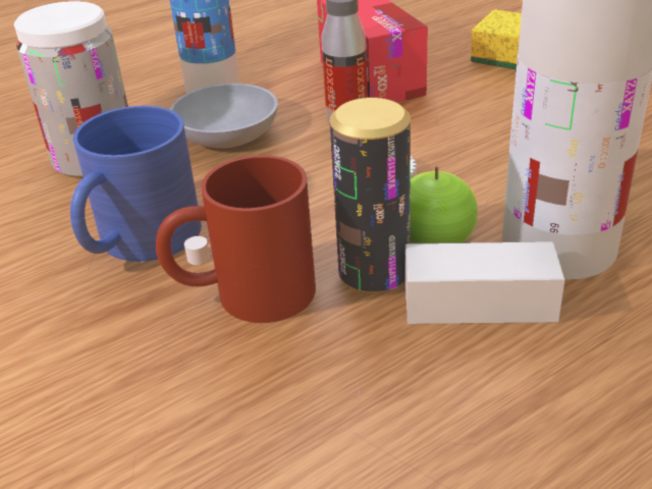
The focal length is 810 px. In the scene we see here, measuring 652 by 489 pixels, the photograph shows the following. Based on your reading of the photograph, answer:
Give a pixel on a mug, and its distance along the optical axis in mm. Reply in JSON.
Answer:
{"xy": [252, 238], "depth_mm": 525}

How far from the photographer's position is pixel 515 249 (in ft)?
1.826

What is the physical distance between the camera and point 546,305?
541mm

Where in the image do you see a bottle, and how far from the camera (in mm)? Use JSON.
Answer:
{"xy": [343, 55], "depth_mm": 754}

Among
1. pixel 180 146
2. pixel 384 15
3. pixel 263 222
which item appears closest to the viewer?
pixel 263 222

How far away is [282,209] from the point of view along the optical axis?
0.519 m

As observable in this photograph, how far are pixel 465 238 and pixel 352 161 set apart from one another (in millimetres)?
129

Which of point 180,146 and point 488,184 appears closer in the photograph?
point 180,146

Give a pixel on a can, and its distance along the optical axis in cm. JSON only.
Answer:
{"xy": [371, 193], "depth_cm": 53.1}

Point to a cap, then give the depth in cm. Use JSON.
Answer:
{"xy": [197, 250], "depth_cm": 61.9}

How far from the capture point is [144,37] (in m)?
1.019

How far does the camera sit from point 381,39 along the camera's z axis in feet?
2.584

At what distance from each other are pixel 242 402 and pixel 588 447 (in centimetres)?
20.9

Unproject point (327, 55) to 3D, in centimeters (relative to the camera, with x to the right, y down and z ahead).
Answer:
(0.2, -17.8, 76.2)

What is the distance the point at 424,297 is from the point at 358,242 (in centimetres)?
6.0

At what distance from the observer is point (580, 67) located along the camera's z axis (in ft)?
1.618

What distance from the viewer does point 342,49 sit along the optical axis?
0.751 m

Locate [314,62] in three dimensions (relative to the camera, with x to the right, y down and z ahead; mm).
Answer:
(-13, -209, 929)

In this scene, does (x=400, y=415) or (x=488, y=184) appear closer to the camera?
(x=400, y=415)

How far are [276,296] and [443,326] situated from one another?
11.7 centimetres

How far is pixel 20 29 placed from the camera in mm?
671
